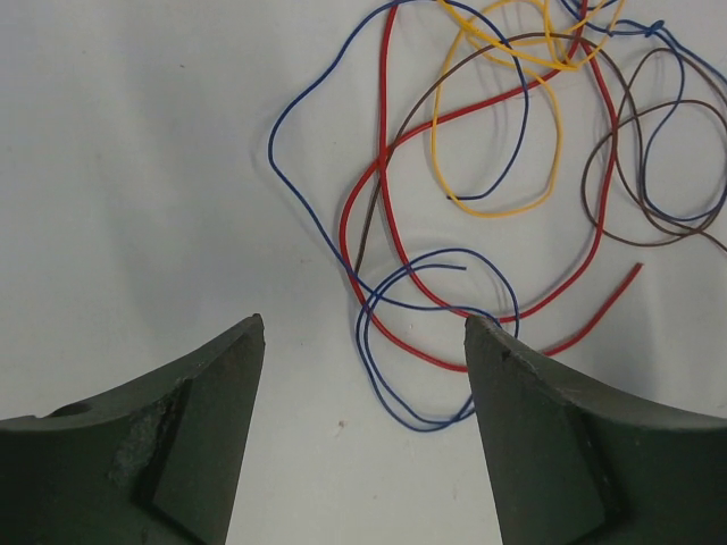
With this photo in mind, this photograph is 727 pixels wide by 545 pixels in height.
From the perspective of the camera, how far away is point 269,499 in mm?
222

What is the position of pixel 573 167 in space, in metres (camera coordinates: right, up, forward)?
(0.120, 0.063, 0.257)

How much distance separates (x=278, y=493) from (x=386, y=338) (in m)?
0.095

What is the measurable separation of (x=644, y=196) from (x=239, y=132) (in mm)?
241

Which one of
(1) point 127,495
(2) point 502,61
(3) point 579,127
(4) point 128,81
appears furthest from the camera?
(3) point 579,127

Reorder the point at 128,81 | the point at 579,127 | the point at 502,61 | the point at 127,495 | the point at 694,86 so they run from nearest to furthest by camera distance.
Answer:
the point at 127,495, the point at 128,81, the point at 502,61, the point at 579,127, the point at 694,86

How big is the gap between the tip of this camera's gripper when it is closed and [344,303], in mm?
76

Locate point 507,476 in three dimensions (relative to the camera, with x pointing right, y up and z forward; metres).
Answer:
(0.034, -0.049, 0.107)

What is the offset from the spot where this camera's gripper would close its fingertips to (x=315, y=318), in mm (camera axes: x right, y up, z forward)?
(-24, -4, 72)

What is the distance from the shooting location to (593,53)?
0.817 feet

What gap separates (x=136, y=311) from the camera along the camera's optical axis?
7.84 inches

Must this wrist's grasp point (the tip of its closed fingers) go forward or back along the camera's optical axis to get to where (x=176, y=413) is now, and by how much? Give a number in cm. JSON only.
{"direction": "back", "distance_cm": 6.6}

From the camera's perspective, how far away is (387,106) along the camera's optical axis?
22.5cm

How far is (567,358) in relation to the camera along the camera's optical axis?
0.265 m

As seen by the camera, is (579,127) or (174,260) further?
(579,127)

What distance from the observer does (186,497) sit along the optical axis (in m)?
0.088

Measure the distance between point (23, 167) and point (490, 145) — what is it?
220 millimetres

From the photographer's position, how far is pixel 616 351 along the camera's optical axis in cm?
27.6

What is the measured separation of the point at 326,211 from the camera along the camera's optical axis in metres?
0.220

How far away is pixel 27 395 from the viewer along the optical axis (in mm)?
190

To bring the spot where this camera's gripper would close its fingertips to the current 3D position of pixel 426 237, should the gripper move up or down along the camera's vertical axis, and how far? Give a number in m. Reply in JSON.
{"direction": "up", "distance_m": 0.038}

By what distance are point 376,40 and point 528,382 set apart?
7.56 inches

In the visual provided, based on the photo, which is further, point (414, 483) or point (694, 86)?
point (694, 86)

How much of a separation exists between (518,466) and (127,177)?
190 millimetres

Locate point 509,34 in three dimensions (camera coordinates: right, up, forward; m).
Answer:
(0.078, 0.132, 0.241)

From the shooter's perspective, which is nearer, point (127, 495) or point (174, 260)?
point (127, 495)

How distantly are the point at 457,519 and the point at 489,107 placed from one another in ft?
0.763
